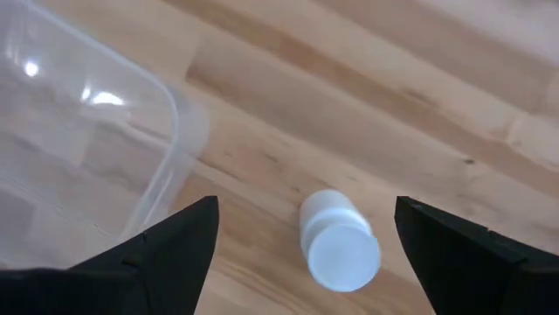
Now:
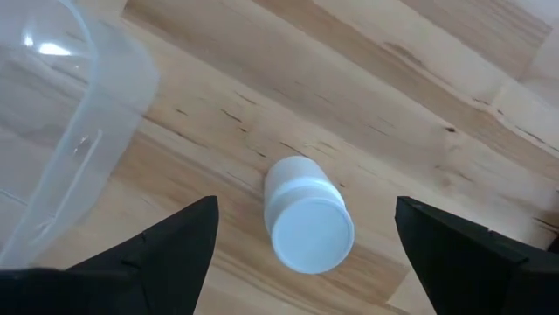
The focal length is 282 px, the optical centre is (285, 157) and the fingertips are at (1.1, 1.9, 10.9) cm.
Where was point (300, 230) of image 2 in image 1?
[332, 252]
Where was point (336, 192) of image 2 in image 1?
[363, 221]
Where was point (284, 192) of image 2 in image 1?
[316, 220]
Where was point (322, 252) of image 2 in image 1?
[352, 271]
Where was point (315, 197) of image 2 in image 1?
[344, 224]
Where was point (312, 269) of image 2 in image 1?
[343, 286]
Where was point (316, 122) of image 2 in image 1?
[344, 159]
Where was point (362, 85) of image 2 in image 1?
[383, 126]
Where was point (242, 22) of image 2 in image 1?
[278, 79]
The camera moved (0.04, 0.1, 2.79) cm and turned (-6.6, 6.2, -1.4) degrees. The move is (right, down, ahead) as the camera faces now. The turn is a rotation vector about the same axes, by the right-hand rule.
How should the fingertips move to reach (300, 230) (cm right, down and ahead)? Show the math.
Same point in image 1: (332, 252)
Lens distortion: small
Corrected for the turn = (332, 252) rotated by (6.6, -6.2, 1.4) degrees = (298, 217)
Shift in y = 217 - 230 = -13 px
Pixels from centre = 217 - 157 = 60 px
Depth = (focal length · move down - pixels from centre · move ahead) / shift = (282 · 0.1 - 60 · 2.79) / (-13) = (28.2 - 167.4) / (-13) = -139.2 / (-13) = 10.7 cm
Right of the camera = (x - centre x) · depth / focal length = (300 - 285) · 10.7 / 282 = 0.6 cm
Down from the camera = (y - centre y) · depth / focal length = (230 - 157) · 10.7 / 282 = 2.8 cm
Offset = (right, down, depth) - fingertips = (0.6, 2.8, 10.7) - (1.1, 1.9, 10.9) = (-0.5, 0.9, -0.2) cm
Is that point where the fingertips would close? yes
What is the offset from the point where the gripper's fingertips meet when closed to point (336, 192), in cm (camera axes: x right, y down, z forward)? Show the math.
Same point in image 1: (363, 221)
Lens distortion: small
Corrected for the turn = (363, 221) rotated by (6.6, -6.2, 1.4) degrees = (329, 188)
Shift in x = 329 - 336 = -7 px, too small to triangulate
Estimated depth ≈ 13.5 cm
Right of the camera = (x - centre x) · depth / focal length = (336 - 285) · 13.5 / 282 = 2.4 cm
Down from the camera = (y - centre y) · depth / focal length = (192 - 157) · 13.5 / 282 = 1.7 cm
Offset = (right, down, depth) - fingertips = (2.4, 1.7, 13.5) - (1.1, 1.9, 10.9) = (1.3, -0.2, 2.6) cm
Is that point where the fingertips would close? no
